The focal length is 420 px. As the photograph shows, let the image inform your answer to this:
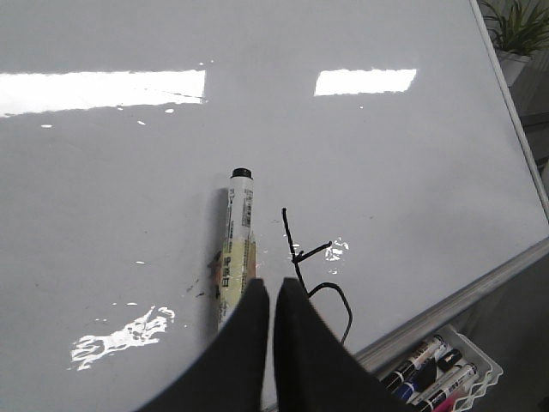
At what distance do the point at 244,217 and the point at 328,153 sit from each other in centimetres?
10.8

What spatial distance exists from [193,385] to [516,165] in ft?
1.986

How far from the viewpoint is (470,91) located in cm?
53.5

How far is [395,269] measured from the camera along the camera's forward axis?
37.9cm

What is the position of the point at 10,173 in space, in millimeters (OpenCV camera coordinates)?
(-136, -8, 220)

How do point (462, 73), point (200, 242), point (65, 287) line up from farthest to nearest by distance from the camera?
point (462, 73) > point (200, 242) > point (65, 287)

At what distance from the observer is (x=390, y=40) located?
0.443 m

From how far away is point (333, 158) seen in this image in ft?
1.169

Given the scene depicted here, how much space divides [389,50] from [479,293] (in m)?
0.273

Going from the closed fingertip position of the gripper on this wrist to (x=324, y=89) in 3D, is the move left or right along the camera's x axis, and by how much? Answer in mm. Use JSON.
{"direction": "right", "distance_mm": 44}

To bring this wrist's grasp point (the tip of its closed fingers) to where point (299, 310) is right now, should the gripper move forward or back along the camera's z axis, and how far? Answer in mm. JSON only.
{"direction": "back", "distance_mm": 23}

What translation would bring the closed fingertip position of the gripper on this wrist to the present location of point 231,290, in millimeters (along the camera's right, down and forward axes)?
(-28, 32, 155)

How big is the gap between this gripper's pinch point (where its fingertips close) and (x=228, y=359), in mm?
43

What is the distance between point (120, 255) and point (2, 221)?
0.198ft

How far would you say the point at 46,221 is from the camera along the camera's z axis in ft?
0.737

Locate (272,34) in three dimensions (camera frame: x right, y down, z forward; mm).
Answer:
(-2, -125, 346)

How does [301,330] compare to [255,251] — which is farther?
[255,251]

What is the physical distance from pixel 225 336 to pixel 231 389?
0.017 metres

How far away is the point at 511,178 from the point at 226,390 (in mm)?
580

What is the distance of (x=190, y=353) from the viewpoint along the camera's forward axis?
25.1cm

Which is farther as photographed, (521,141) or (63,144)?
(521,141)

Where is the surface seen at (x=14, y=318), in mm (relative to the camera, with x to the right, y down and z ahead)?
(-126, 63, 207)

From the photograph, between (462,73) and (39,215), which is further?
(462,73)

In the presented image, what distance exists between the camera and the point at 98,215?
0.240 metres

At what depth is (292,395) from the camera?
0.227ft

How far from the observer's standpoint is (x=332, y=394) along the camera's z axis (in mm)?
65

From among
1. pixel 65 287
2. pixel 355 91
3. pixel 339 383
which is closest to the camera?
pixel 339 383
